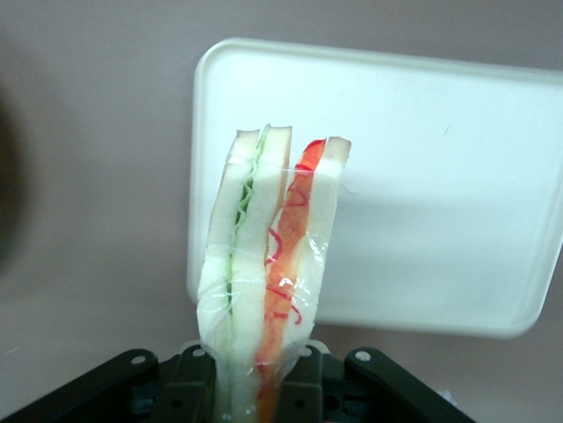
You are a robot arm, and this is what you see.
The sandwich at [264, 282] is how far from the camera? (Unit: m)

Around 0.114 meters.

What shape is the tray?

Rectangular with rounded corners.

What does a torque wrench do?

It tightens a bolt or nut to a set torque.

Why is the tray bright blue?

It isn't blue; it's white.

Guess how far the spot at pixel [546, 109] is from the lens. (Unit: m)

Depth: 0.323 meters.

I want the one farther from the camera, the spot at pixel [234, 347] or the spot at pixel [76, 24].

The spot at pixel [76, 24] is further.

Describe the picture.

A black gripper holds a plastic-wrapped sandwich with green and orange-red fillings near a white tray on a grey surface.

